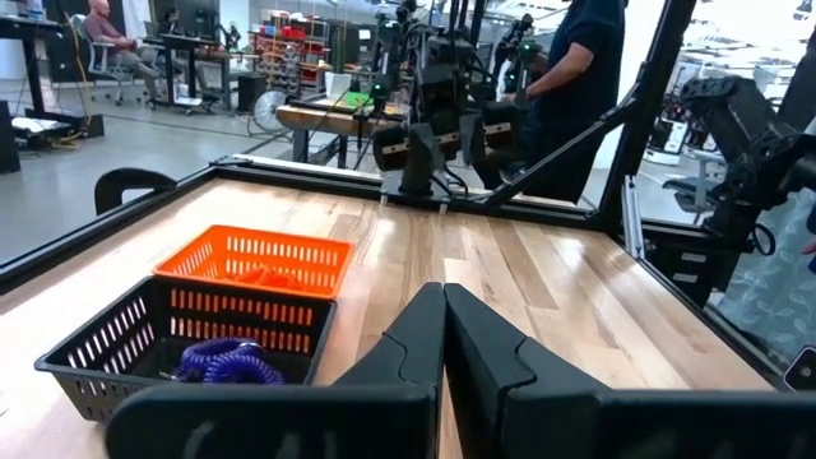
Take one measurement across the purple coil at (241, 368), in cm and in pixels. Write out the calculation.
Physical size ≈ 4.4 cm
Edges: (208, 368), (274, 369)
Size in pixels = √((274 - 208)² + (369 - 368)²) = 66 px
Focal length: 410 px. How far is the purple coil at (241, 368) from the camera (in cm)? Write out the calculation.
Distance from the camera = focal length × physical size / size in pixels = 410 × 4.4 / 66 = 27.3 cm
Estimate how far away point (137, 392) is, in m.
0.24
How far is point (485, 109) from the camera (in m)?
0.53
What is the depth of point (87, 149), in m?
2.84
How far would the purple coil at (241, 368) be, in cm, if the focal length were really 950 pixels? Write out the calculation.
Distance from the camera = focal length × physical size / size in pixels = 950 × 4.4 / 66 = 63.3 cm
